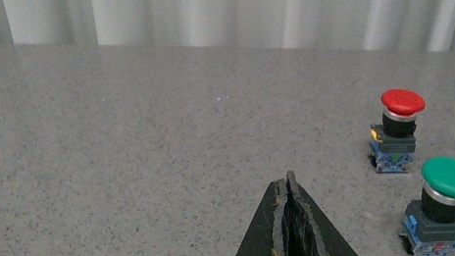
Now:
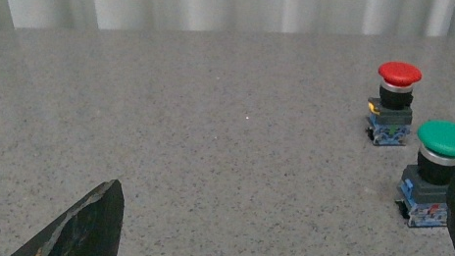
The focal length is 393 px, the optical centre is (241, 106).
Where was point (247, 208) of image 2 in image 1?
hidden
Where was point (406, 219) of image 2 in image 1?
[410, 255]
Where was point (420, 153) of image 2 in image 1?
[424, 190]
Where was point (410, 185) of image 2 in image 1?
[414, 222]
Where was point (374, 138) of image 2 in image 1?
[376, 166]
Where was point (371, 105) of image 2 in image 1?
[373, 132]
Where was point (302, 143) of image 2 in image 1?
[304, 171]
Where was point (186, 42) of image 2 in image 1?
[187, 59]
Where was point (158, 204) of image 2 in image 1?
[158, 239]
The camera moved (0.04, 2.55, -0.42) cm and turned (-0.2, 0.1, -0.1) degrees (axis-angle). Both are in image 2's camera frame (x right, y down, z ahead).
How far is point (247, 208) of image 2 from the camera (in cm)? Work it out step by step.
Match in image 1: hidden, so can't triangulate
Estimated depth ≈ 30.9 cm
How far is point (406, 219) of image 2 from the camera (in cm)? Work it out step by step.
Match in image 1: (410, 255)
Lens distortion: small
Corrected for the turn = (410, 255) rotated by (0.2, -0.1, 0.1) degrees = (409, 254)
Disparity in y = 254 − 219 = 35 px
Pixels from centre = 254 − 106 = 148 px
Depth = (focal length × move down − pixels from centre × move ahead) ÷ disparity = (393 × 2.55 − 148 × (-0.42)) ÷ 35 = (1002.15 − (-62.16)) ÷ 35 = 1064.31 ÷ 35 = 30.4 cm
